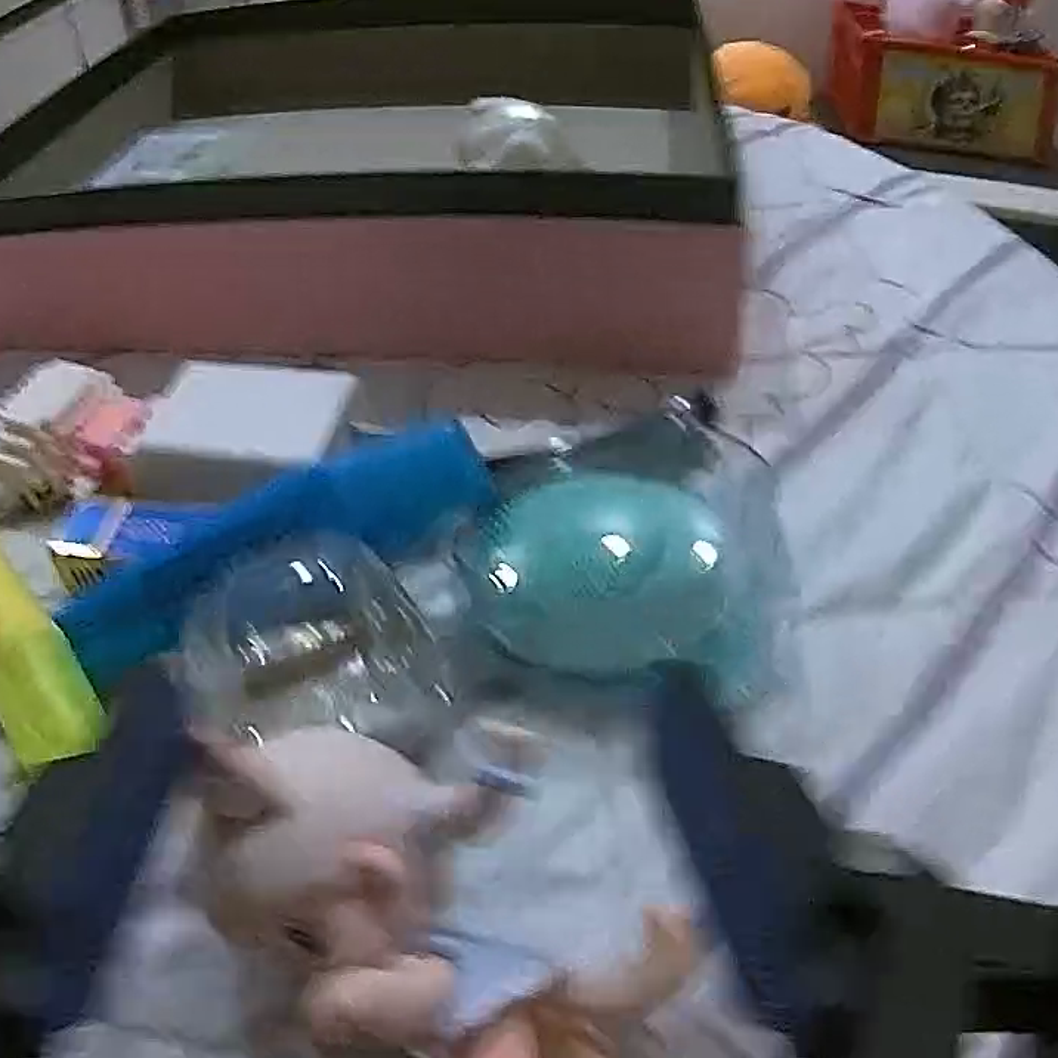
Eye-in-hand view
- does moving the pig doll to the teal ball mean bringing it closer to the camera or farther from the camera? Return JSON.
- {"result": "farther"}
- In the robot's view, is the teal ball narrower than 120 mm? Return JSON.
- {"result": true}
- Consider the teal ball. Is the pig doll to its right or its left in the image? Return JSON.
- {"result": "left"}
